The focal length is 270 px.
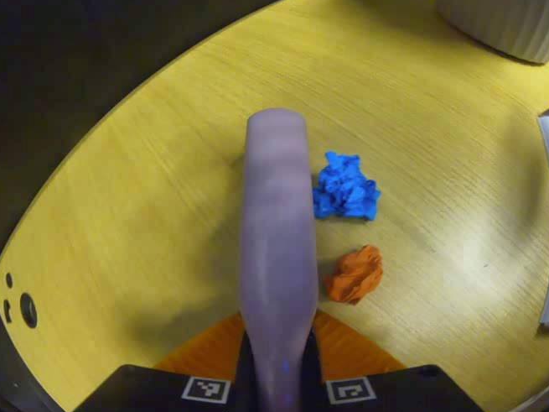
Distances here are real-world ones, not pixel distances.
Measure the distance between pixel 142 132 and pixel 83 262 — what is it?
0.481 feet

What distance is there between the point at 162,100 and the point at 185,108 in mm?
37

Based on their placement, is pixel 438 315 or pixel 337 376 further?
pixel 438 315

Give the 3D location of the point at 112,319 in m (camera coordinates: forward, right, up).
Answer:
(0.172, -0.131, -0.107)

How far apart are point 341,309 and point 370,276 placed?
30 mm

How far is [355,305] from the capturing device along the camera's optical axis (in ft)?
0.484

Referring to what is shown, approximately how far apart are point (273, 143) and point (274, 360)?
0.118 meters

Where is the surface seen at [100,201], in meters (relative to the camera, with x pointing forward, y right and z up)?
(0.206, -0.157, 0.002)

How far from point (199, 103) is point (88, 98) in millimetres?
126

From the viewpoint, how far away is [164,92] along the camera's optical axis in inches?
9.16

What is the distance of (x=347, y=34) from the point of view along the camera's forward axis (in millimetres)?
219

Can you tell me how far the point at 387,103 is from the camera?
0.186m

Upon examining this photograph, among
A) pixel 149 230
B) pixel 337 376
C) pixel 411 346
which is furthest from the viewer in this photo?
pixel 149 230

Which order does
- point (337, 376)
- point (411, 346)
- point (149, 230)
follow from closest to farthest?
point (337, 376)
point (411, 346)
point (149, 230)

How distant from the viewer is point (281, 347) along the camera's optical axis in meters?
0.099

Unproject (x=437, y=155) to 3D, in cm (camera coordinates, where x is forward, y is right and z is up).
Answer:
(16.7, 12.0, 4.0)

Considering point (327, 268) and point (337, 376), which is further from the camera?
point (327, 268)

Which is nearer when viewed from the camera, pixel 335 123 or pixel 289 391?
pixel 289 391

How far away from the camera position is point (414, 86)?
0.612 feet

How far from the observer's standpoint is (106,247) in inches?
7.51

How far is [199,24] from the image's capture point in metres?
0.225

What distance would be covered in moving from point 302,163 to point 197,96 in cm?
15.1

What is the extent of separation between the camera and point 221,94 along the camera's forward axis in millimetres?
217
